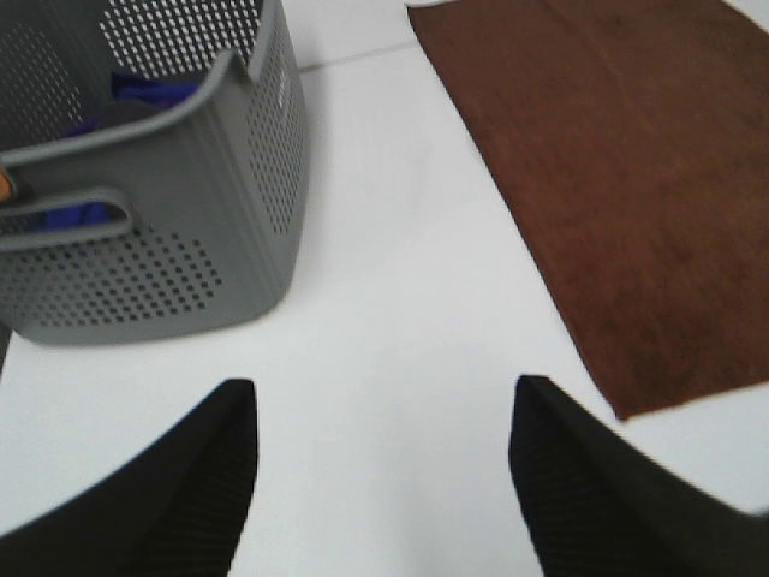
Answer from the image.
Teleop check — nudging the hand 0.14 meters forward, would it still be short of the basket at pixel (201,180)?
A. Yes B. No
A
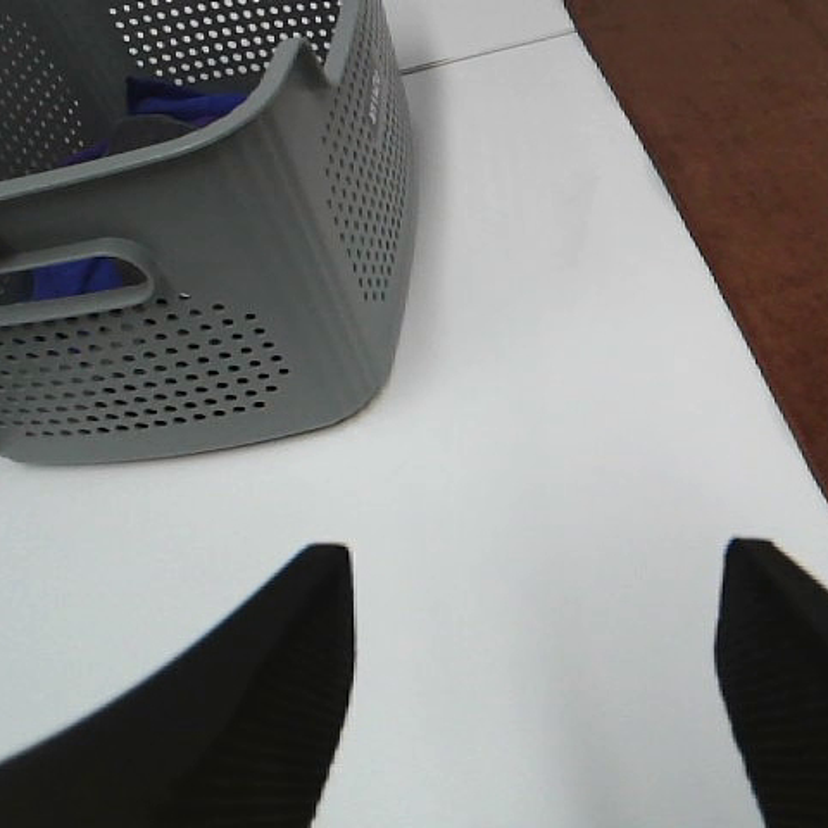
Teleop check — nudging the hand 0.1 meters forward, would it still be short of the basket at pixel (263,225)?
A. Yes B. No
A
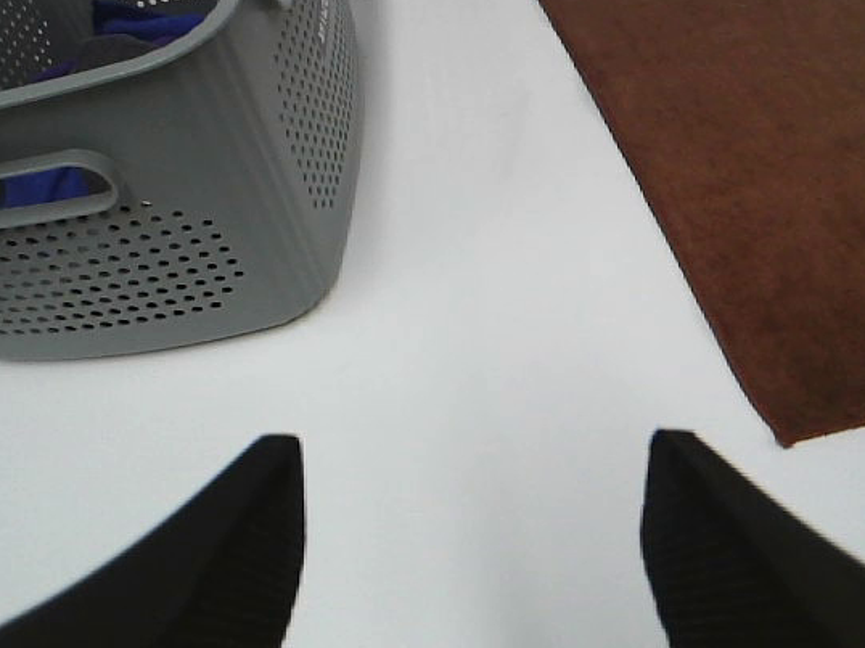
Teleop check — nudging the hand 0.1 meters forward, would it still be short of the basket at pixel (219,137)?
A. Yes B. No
A
